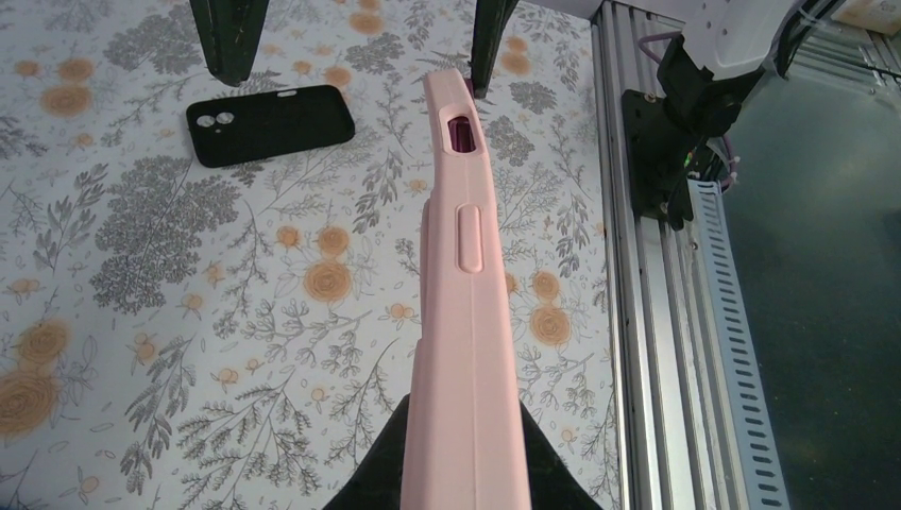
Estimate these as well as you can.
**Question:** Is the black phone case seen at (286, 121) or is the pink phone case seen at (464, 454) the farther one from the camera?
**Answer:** The farther one is the black phone case.

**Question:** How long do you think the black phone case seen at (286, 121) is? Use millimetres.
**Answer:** My estimate is 153 millimetres.

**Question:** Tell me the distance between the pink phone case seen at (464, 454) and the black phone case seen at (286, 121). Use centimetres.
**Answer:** Straight line: 47.3 centimetres.

